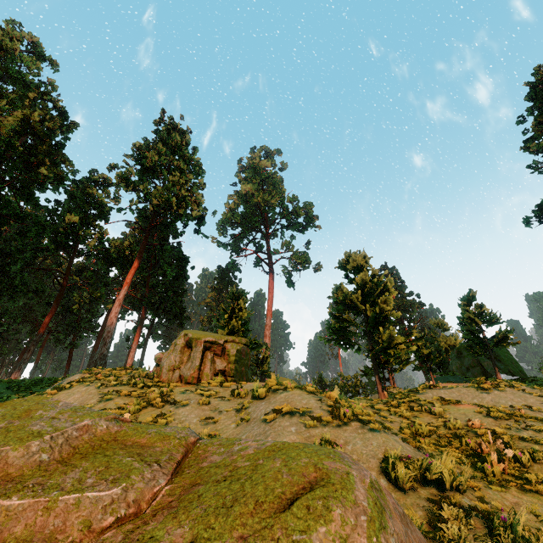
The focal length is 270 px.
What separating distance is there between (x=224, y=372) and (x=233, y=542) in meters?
11.9

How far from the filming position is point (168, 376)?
12.7m

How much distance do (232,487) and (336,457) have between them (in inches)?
35.3

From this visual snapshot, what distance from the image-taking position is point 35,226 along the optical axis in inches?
1051

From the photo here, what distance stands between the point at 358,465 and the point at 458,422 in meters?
9.34

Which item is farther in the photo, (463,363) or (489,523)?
(463,363)

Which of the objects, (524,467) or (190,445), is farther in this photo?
(524,467)

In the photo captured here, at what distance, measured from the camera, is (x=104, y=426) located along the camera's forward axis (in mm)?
2975

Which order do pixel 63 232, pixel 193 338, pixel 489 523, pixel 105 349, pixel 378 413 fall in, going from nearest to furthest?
pixel 489 523 → pixel 378 413 → pixel 193 338 → pixel 105 349 → pixel 63 232

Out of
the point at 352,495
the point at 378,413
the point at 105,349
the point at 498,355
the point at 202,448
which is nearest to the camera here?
the point at 352,495

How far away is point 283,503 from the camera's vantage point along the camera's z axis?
1866 millimetres

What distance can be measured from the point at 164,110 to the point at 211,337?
32.2 meters

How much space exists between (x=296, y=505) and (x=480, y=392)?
1603 cm

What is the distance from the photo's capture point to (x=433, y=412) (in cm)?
1045

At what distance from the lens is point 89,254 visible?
33219 mm

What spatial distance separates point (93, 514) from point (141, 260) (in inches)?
1106

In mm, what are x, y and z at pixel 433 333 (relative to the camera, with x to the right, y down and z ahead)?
(25208, 9594, 42344)

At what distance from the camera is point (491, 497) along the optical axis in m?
5.40

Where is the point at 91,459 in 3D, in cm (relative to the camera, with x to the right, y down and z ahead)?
(-165, 172, 248)

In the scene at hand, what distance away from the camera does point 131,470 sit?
7.59 ft

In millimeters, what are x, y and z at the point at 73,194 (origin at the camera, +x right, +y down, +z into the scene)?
(-24878, -9642, 34094)

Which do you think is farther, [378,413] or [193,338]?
[193,338]

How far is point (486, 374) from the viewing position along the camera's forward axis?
23953mm
